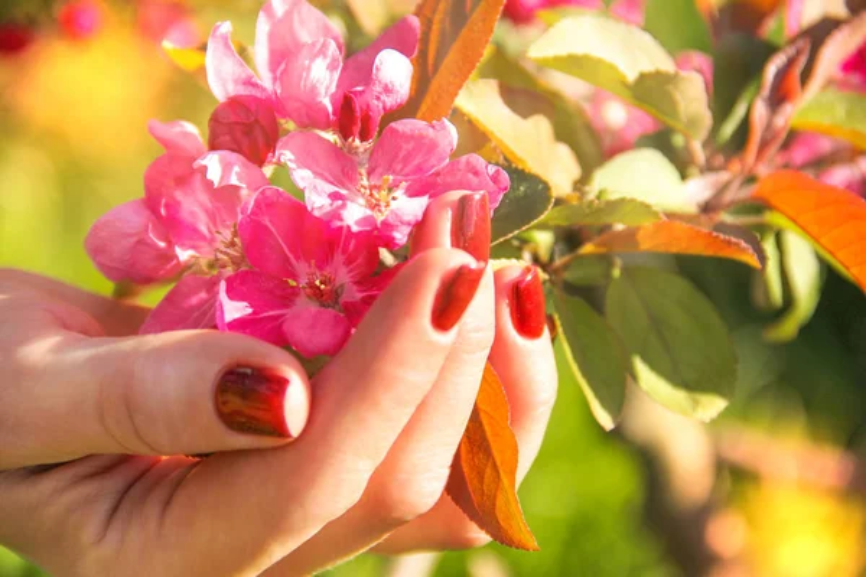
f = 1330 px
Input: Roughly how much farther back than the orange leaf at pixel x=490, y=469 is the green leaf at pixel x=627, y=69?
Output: 47 mm
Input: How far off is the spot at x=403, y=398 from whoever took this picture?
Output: 213 mm
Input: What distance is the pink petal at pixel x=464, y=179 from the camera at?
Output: 220 mm
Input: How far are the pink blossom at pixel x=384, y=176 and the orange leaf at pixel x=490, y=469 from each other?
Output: 54 mm
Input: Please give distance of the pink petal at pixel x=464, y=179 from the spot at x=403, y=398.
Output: 38 mm
